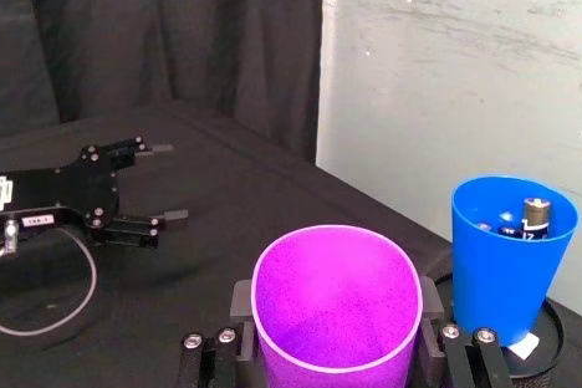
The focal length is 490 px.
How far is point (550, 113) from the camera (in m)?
0.70
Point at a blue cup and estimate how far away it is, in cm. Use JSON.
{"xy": [504, 274], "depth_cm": 24.4}
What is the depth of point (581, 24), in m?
0.64
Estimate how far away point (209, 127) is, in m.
0.80
